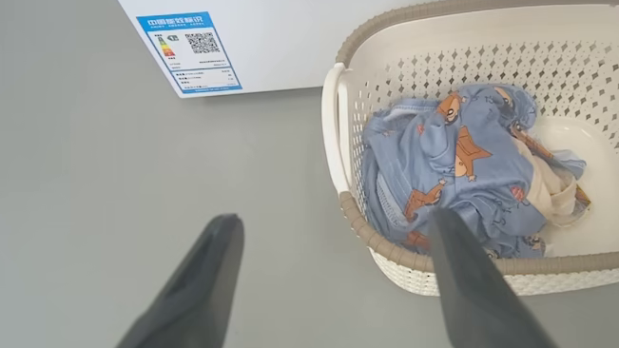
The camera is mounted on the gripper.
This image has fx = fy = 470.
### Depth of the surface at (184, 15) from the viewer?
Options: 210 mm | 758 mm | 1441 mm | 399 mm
399 mm

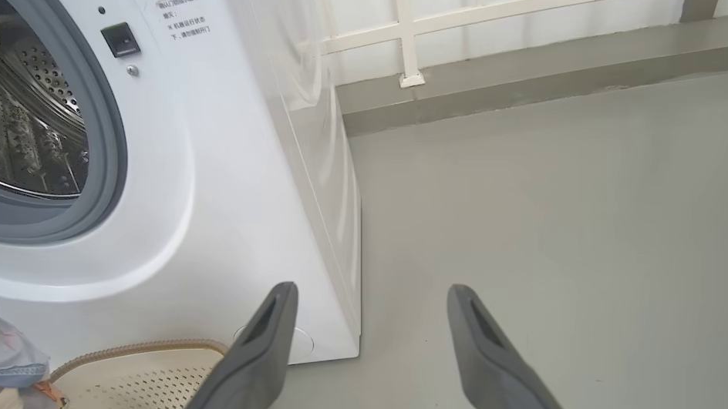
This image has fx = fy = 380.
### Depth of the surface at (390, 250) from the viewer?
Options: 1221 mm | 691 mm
691 mm

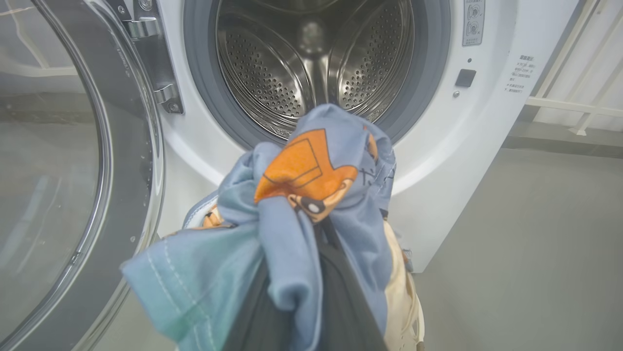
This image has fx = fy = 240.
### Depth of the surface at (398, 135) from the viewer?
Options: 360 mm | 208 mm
360 mm

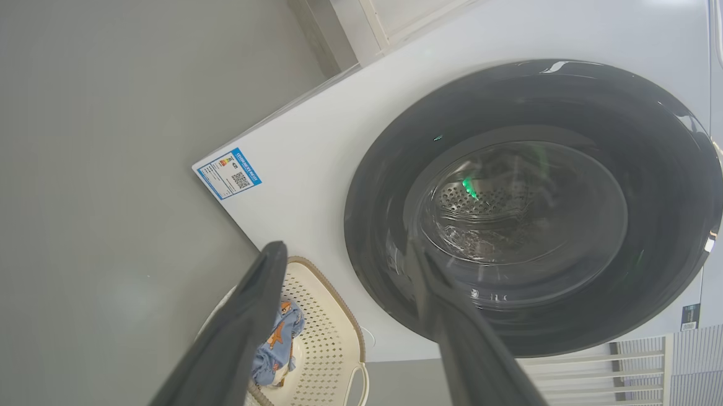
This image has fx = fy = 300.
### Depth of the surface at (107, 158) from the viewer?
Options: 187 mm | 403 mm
403 mm

